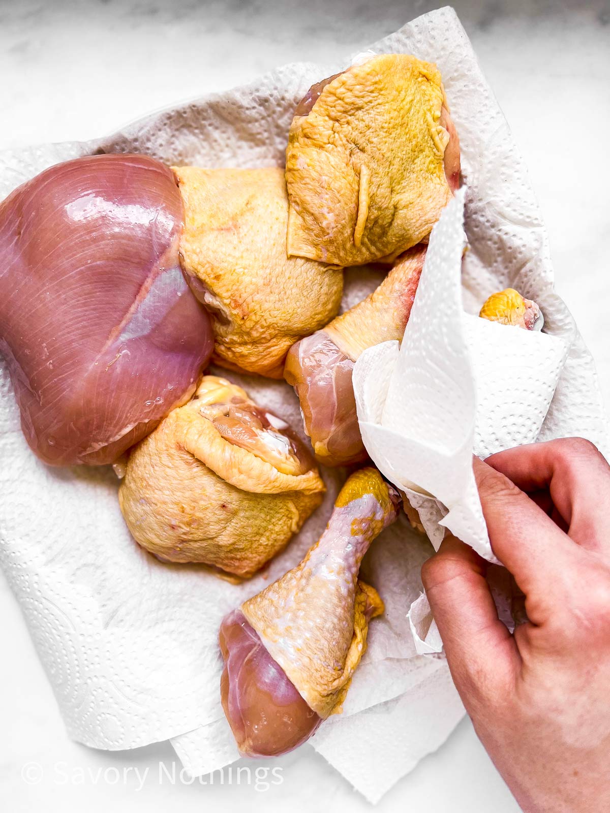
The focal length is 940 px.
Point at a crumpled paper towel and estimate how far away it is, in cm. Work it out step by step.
Location: (453, 390)
Opposite edges: (437, 546), (463, 189)
Size in pixels = √((463 - 437)² + (546 - 189)²) = 358 px
Physical size ≈ 13.6 cm
Depth = focal length × physical size / size in pixels = 940 × 13.6 / 358 = 35.7 cm
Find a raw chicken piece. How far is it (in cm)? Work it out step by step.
Location: (305, 629)
Opposite edges: (244, 754), (378, 473)
Size in pixels = √((378 - 244)² + (754 - 473)²) = 311 px
Physical size ≈ 13.9 cm
Depth = focal length × physical size / size in pixels = 940 × 13.9 / 311 = 42.0 cm
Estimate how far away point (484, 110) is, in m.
0.430
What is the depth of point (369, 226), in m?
0.415
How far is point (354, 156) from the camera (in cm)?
40.4
